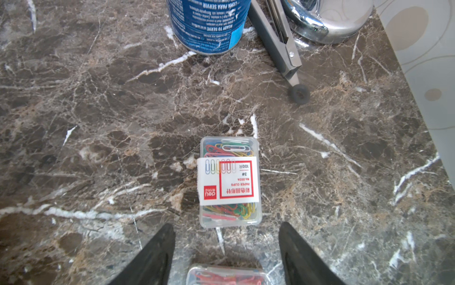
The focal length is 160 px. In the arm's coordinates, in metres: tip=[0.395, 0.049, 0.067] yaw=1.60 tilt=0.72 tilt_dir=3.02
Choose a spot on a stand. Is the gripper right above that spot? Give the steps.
Stand: pixel (329, 19)
Where the gripper would land: (222, 220)
Offset right in the image ≈ 0.127 m
Offset up in the image ≈ 0.207 m
Image right, in the arm's axes = (cos(yaw), sin(yaw)) = (cos(1.60), sin(1.60)) = (-0.029, 1.000)
Image up, in the arm's axes = (-sin(yaw), cos(yaw)) = (-1.000, -0.029)
Move = offset right · image right + offset up · image up = 0.127 · (-0.029, 1.000) + 0.207 · (-1.000, -0.029) = (-0.211, 0.121) m
Target = tip + move = (0.395, 0.049) + (-0.211, 0.121) = (0.184, 0.170) m
Distance to move = √((-0.211)² + 0.121²) = 0.243 m
Lined up (within 0.02 m)? 0.243 ≥ 0.02, so no
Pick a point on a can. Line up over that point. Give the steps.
Can: pixel (209, 25)
Where the gripper would land: (222, 220)
Offset right in the image ≈ -0.017 m
Offset up in the image ≈ 0.154 m
Image right, in the arm's axes = (cos(yaw), sin(yaw)) = (cos(1.60), sin(1.60)) = (-0.029, 1.000)
Image up, in the arm's axes = (-sin(yaw), cos(yaw)) = (-1.000, -0.029)
Move = offset right · image right + offset up · image up = -0.017 · (-0.029, 1.000) + 0.154 · (-1.000, -0.029) = (-0.154, -0.021) m
Target = tip + move = (0.395, 0.049) + (-0.154, -0.021) = (0.241, 0.028) m
Distance to move = √((-0.154)² + (-0.021)²) = 0.155 m
Already lined up (within 0.02 m)? 0.155 ≥ 0.02, so no
